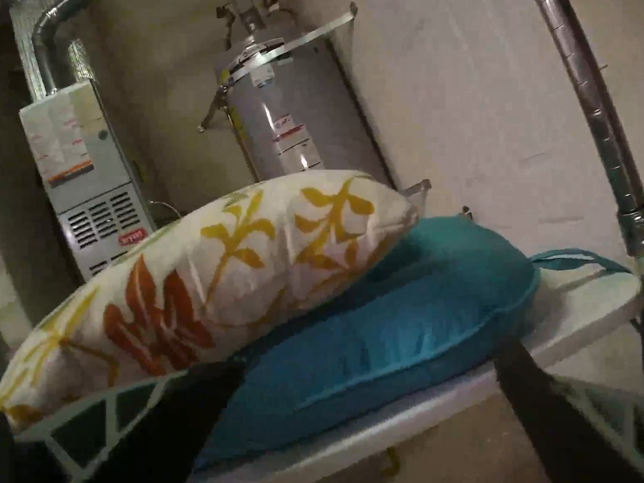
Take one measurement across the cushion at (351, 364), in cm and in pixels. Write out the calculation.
Real span ≈ 30.7 cm
Endpoints: (219, 462), (513, 247)
Span in pixels = √((513 − 219)² + (462 − 247)²) = 364 px
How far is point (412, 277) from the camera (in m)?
0.32
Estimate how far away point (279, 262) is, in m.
0.24
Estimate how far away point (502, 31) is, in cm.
106.1
